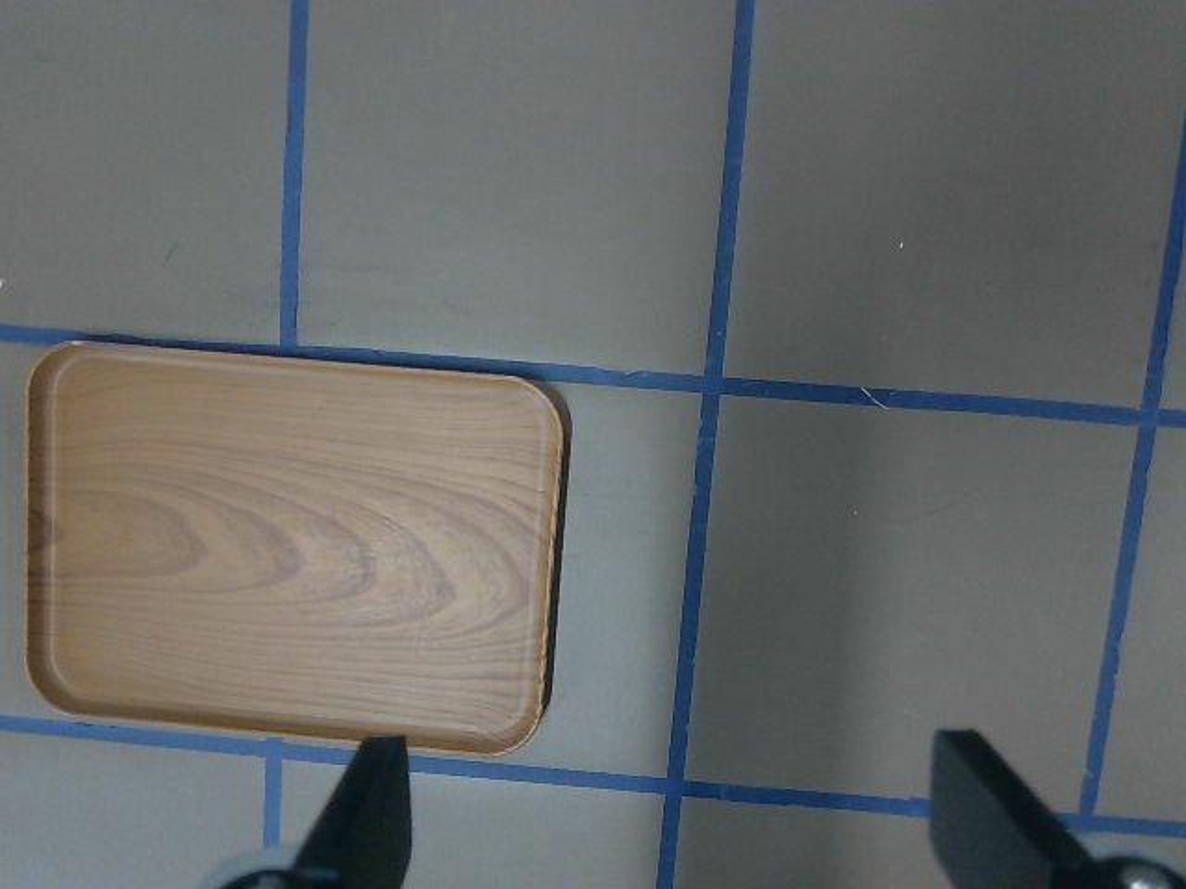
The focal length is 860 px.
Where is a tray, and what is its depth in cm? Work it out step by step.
Location: (282, 545)
Opposite edges: (28, 525), (552, 570)
Span in pixels = √((552 − 28)² + (570 − 525)²) = 526 px
Actual span ≈ 31.2 cm
Depth = focal length × actual span ÷ span in pixels = 860 × 31.2 ÷ 526 = 51.0 cm
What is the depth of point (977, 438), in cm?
48.2
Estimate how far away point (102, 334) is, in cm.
49.6
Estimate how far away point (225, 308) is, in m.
0.492
